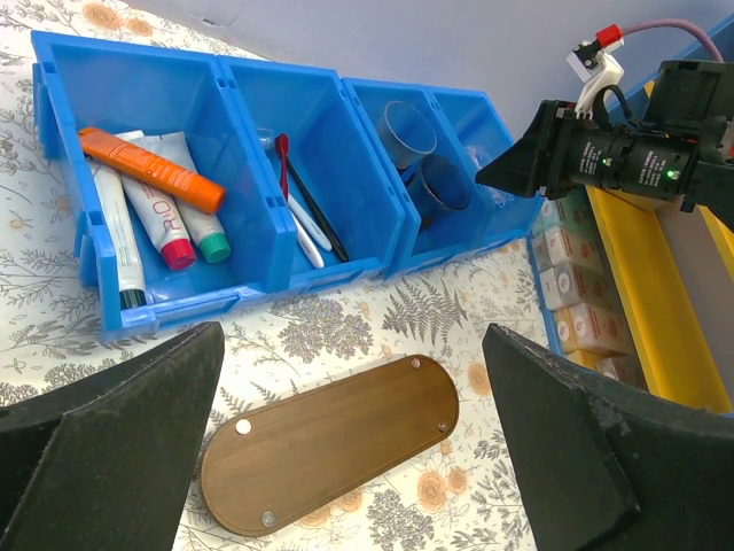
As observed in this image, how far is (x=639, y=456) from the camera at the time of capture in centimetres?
6.8

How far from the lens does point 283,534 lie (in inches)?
15.66

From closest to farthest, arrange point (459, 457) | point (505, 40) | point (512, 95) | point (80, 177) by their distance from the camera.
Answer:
point (80, 177) → point (459, 457) → point (505, 40) → point (512, 95)

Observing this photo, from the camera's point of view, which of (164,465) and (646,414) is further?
(164,465)

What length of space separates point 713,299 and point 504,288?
0.340 m

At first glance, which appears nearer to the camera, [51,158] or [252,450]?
[252,450]

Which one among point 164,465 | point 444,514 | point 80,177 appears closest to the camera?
point 164,465

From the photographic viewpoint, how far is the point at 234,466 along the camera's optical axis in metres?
0.374

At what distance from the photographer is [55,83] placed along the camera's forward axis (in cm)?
34.0

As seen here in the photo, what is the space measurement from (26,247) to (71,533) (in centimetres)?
39.7

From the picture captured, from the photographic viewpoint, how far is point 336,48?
2.243 ft

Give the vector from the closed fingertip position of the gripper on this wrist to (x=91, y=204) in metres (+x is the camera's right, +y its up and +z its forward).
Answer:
(-0.188, 0.071, 0.166)

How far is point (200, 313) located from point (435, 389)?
0.914 feet

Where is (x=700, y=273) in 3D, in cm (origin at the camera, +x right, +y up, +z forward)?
(56.9, 1.0, 73.9)

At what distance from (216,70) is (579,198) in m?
0.701

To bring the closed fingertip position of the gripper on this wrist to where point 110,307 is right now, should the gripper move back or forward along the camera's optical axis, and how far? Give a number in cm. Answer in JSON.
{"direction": "forward", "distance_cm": 18.0}

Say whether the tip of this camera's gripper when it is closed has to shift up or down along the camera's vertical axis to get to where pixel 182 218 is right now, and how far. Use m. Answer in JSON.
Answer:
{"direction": "up", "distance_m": 0.080}

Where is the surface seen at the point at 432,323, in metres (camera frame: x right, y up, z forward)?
(0.101, -0.058, 0.607)

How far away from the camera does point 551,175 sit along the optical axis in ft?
1.528

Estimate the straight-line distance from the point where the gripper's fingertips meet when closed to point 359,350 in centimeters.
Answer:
38.0

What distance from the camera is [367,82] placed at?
55.9 centimetres

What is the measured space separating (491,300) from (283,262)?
0.393m

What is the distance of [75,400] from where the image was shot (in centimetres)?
8.2

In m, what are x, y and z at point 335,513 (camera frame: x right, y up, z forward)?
(-0.022, -0.225, 0.430)

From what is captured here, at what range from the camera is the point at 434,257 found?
0.577m

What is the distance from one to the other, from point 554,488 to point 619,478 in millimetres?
27

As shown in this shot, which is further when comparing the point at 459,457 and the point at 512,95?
the point at 512,95
